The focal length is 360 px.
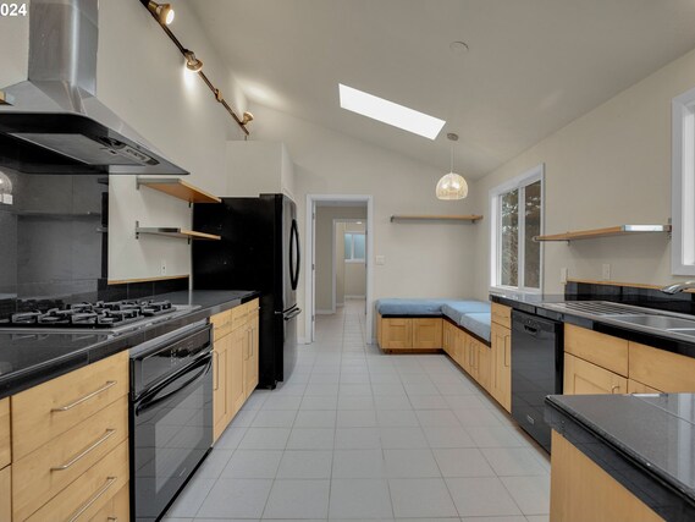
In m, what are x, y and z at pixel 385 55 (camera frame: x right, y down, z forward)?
(0.32, -1.70, 3.00)

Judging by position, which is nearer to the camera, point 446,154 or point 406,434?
point 406,434

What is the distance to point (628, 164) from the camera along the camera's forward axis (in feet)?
7.84

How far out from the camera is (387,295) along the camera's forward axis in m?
5.33

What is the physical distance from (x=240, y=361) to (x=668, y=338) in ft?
8.41

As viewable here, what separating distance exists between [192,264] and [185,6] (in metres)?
2.26

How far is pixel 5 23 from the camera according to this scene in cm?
167

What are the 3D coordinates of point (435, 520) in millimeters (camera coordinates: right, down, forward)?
(415, 1215, 1683)

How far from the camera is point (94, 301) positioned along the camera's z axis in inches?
84.0

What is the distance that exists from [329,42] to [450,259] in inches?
133

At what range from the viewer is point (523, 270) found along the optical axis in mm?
4096

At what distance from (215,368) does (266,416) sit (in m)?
0.81

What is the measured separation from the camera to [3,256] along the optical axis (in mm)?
1613

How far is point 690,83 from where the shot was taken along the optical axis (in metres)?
1.97

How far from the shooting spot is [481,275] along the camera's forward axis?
5.09m

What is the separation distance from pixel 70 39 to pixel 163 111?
1.13 meters

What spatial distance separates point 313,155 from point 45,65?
3.69 metres

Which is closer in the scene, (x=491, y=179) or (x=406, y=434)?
(x=406, y=434)

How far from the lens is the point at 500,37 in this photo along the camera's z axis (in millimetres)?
2382

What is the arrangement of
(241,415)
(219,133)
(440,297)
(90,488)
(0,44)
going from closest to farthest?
(90,488)
(0,44)
(241,415)
(219,133)
(440,297)

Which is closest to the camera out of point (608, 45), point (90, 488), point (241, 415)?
point (90, 488)

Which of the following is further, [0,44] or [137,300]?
[137,300]

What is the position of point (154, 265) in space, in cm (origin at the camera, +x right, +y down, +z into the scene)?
(-146, 4, 281)
